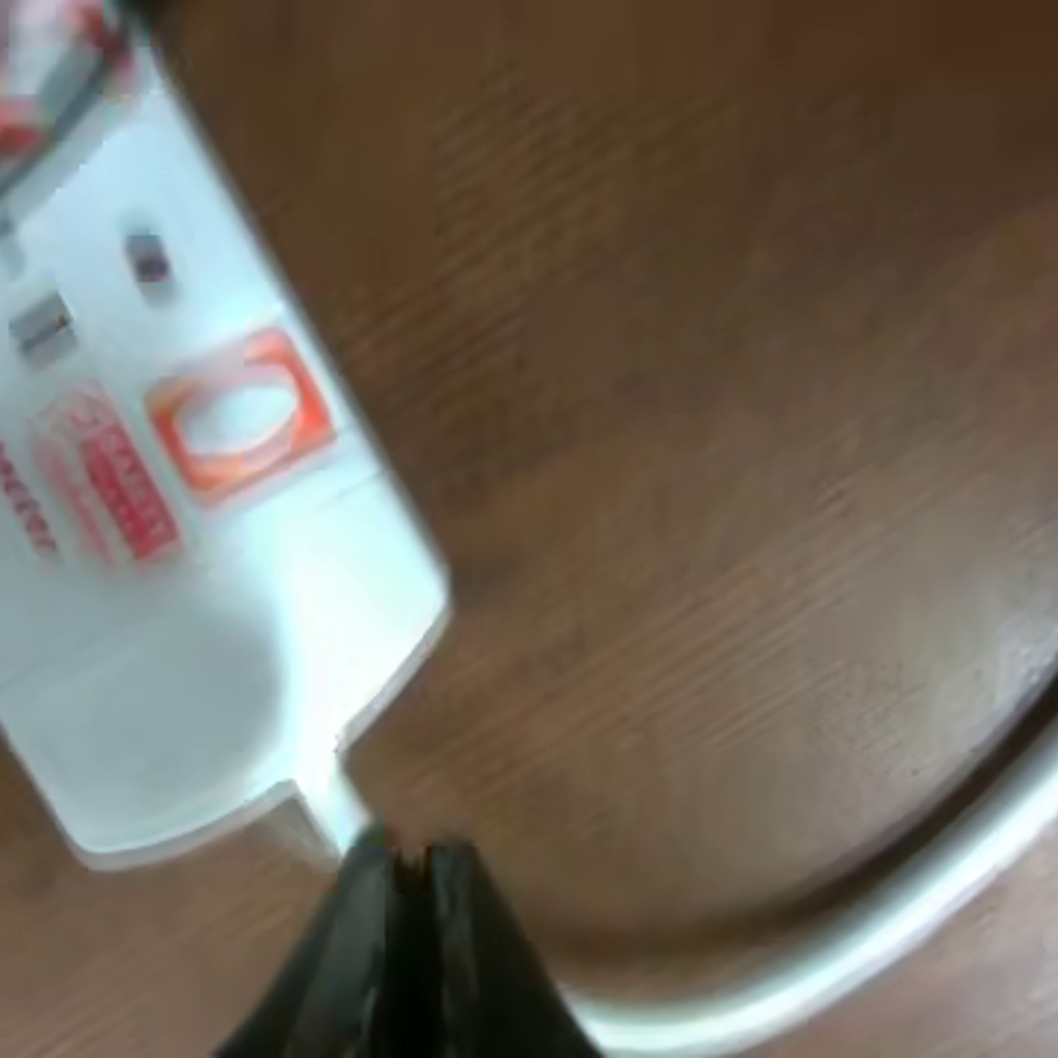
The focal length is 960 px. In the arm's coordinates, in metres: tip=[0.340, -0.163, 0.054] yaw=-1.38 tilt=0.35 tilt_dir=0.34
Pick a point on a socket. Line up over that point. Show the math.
Socket: at (95, 530)
Where the gripper would land: (446, 707)
Error right in the picture ≈ -0.048 m
Error up in the picture ≈ 0.031 m
Picture right, in the arm's axes = (cos(yaw), sin(yaw)) = (cos(-1.38), sin(-1.38)) = (0.190, -0.982)
Picture up, in the arm's axes = (-sin(yaw), cos(yaw)) = (0.982, 0.190)
Move = error right × picture right + error up × picture up = -0.048 × (0.190, -0.982) + 0.031 × (0.982, 0.190) = (0.021, 0.053) m
Goal = tip + move = (0.340, -0.163) + (0.021, 0.053) = (0.361, -0.110) m
Distance to move = √(0.021² + 0.053²) = 0.057 m
Already lined up (within 0.02 m)? 0.057 ≥ 0.02, so no
